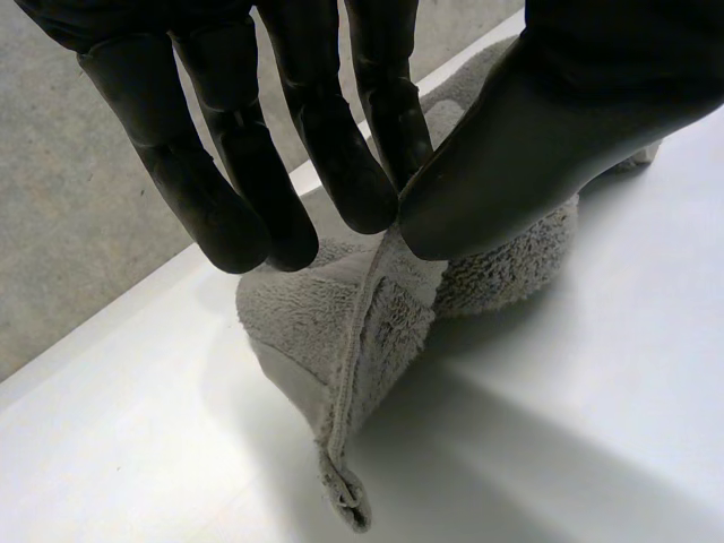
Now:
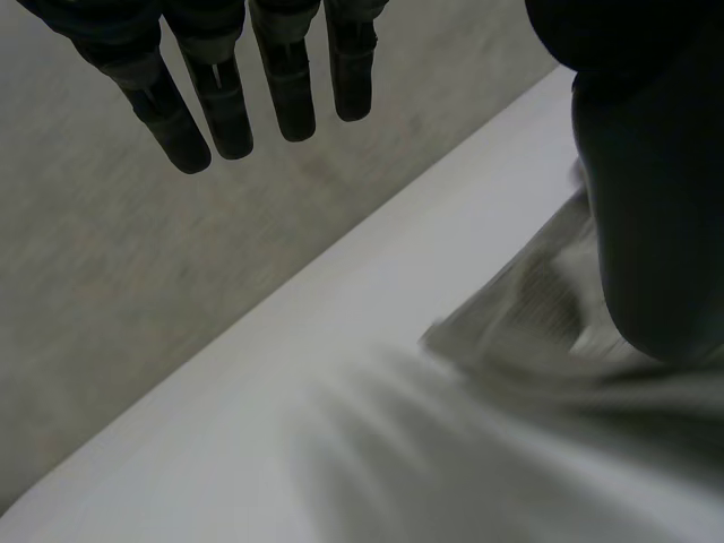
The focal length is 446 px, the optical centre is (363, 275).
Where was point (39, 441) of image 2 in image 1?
[1, 344]
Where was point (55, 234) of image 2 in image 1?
[14, 146]
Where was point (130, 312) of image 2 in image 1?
[90, 227]
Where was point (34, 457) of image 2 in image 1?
out of view
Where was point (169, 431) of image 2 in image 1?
[132, 322]
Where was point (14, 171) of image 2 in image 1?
out of view
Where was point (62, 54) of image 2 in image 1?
out of view
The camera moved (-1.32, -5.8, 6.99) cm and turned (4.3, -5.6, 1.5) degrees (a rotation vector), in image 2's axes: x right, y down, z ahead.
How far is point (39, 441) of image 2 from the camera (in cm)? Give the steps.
Same point in image 1: (1, 344)
Lens distortion: small
With the camera's turn undone = (1, 344) rotated by (-4.3, 5.6, -1.5) degrees = (66, 381)
Disparity in y = 381 - 441 = -60 px
Pixels from centre = 381 - 275 = 106 px
Depth = (focal length * move down - pixels from centre * move ahead) / disparity = (446 * (-5.8) - 106 * 6.99) / (-60) = (-2586.8 - 740.94) / (-60) = -3327.74 / (-60) = 55.5 cm
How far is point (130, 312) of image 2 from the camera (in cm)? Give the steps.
Same point in image 1: (90, 227)
Lens distortion: small
With the camera's turn undone = (90, 227) rotated by (-4.3, 5.6, -1.5) degrees = (147, 268)
Disparity in y = 268 - 312 = -44 px
Pixels from centre = 268 - 275 = -7 px
Depth = (focal length * move down - pixels from centre * move ahead) / disparity = (446 * (-5.8) - (-7) * 6.99) / (-44) = (-2586.8 - (-48.93)) / (-44) = -2537.87 / (-44) = 57.7 cm
